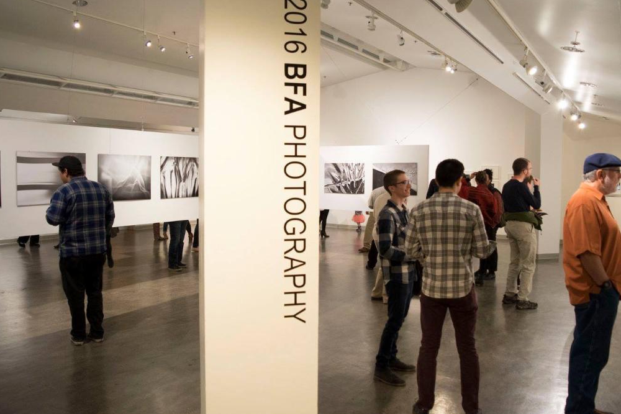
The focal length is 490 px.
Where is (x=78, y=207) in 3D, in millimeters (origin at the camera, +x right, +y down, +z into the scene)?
(-2303, 0, 4766)

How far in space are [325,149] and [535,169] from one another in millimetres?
4872

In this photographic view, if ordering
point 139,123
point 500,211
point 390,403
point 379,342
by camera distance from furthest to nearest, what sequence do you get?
point 139,123
point 500,211
point 379,342
point 390,403

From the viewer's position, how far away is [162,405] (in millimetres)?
3700

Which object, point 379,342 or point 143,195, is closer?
point 379,342

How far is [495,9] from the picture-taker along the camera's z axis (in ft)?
15.6

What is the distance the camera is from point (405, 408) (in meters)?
3.68

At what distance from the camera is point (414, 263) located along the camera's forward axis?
3989 mm

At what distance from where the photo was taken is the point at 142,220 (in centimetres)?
815

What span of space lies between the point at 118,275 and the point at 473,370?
21.2 feet

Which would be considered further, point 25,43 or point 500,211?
point 25,43

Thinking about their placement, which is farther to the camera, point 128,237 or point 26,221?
point 128,237

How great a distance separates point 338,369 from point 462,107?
10.8 metres

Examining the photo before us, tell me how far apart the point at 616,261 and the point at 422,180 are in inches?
322

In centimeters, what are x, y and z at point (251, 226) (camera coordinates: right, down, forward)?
(-28, 9, 232)

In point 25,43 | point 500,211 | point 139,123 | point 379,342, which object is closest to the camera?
point 379,342

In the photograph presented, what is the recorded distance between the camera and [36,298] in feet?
21.9

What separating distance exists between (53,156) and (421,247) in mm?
5816

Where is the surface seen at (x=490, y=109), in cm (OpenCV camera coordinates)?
(485, -263, 1319)

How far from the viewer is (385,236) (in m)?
3.77

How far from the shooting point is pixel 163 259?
31.4ft

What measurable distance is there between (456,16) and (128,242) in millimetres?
9522

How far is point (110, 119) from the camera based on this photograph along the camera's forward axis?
36.9 feet
